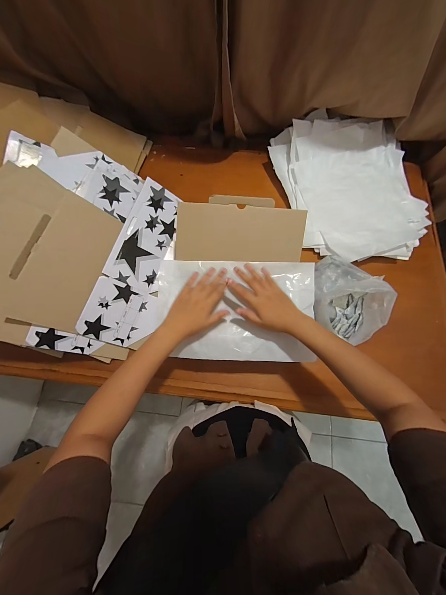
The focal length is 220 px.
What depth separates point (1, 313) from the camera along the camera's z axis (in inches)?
17.64

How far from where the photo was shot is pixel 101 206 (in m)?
0.50

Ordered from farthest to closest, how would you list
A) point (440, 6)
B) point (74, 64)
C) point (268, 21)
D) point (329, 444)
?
point (329, 444) > point (74, 64) > point (268, 21) > point (440, 6)

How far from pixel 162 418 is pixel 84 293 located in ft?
2.97

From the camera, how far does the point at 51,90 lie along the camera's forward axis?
2.150 ft

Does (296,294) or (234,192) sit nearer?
(296,294)

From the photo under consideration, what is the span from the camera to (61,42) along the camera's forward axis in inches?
21.83

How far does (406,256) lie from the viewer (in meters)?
0.59

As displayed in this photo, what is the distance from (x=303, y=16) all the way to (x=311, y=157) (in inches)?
10.91

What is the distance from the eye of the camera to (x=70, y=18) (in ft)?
1.68

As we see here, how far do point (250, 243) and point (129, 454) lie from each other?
120.5 centimetres

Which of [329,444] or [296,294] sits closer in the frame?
[296,294]

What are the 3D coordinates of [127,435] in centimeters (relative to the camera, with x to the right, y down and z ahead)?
(-48.7, 70.5, 111.5)

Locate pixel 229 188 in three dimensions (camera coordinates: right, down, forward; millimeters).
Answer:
(20, -336, 674)

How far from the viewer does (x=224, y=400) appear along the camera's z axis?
51.4 centimetres

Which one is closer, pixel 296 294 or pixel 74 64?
pixel 296 294

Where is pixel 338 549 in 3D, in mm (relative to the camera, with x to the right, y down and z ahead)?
(88, 192, 167)

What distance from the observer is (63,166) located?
1.660 feet

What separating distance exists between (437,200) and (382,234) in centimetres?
34.3

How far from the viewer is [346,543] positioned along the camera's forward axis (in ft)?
0.55

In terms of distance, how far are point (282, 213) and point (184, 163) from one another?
0.46 m

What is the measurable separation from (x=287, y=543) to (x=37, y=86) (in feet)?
3.63

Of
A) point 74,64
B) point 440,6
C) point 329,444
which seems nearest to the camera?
point 440,6
